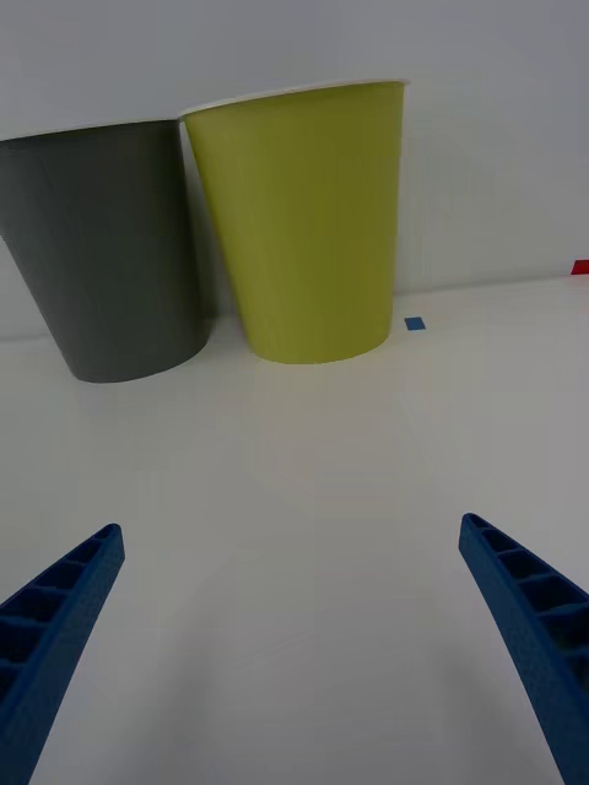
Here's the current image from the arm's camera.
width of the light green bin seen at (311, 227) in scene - 0.165m
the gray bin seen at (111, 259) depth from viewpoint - 0.427m
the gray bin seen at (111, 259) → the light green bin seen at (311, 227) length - 0.180m
